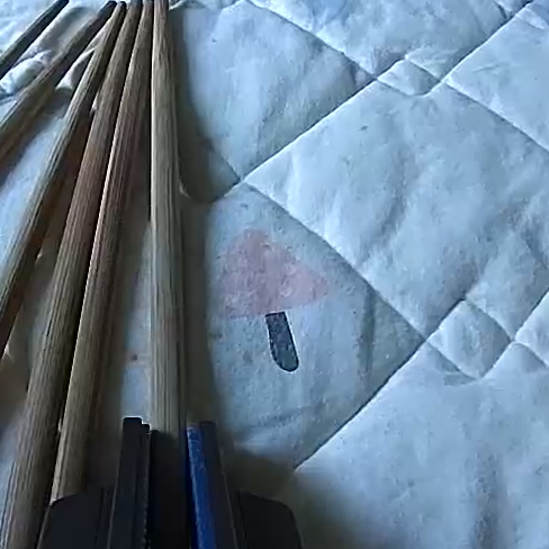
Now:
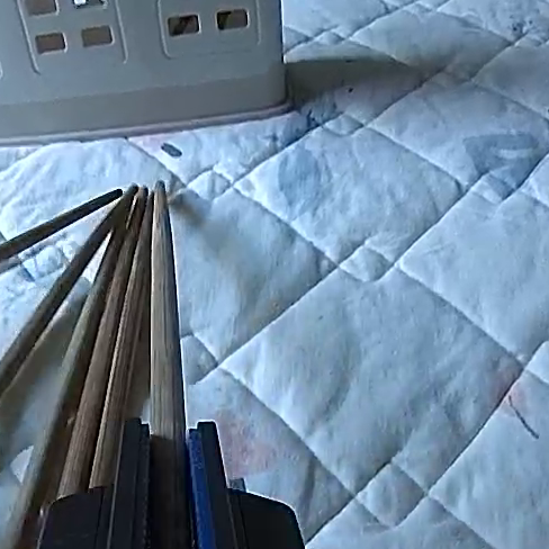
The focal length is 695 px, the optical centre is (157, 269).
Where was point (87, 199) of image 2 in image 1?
[72, 11]
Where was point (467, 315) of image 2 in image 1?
[533, 138]
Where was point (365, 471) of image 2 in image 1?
[436, 308]
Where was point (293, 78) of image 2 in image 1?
out of view
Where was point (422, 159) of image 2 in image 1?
out of view
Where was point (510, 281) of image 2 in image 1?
out of view
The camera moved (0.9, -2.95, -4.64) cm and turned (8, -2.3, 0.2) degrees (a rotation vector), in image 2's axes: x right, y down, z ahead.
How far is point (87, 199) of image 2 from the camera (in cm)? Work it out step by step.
In image 1: (72, 11)
Lens distortion: too large to triangulate
Depth: about 29.7 cm
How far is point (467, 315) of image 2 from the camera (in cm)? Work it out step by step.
In image 1: (533, 138)
Lens distortion: too large to triangulate
Depth: about 22.3 cm
